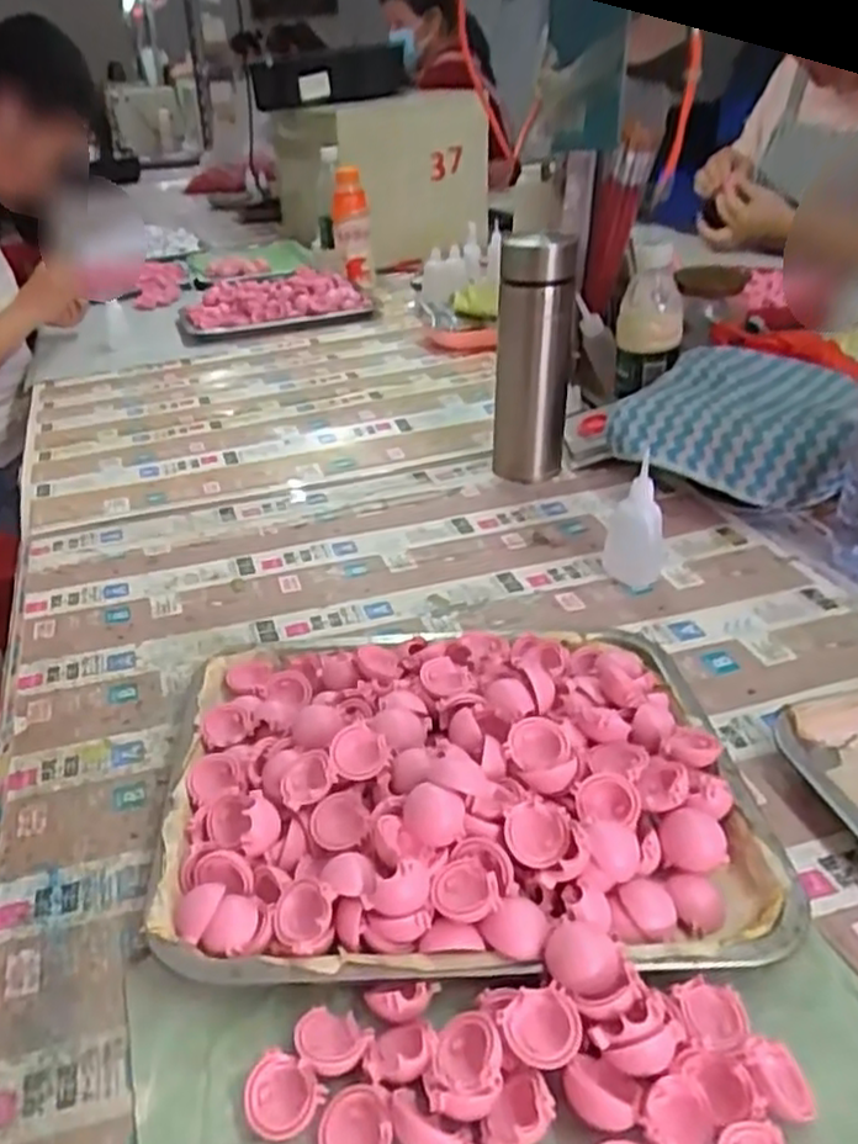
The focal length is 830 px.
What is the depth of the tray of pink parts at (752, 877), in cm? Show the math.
Endpoints: (142, 924), (808, 898)
Actual size ≈ 35.9 cm
Size in the image = √((808 - 142)² + (924 - 898)²) = 667 px
Distance = focal length · actual size / size in the image = 830 · 35.9 / 667 = 44.7 cm
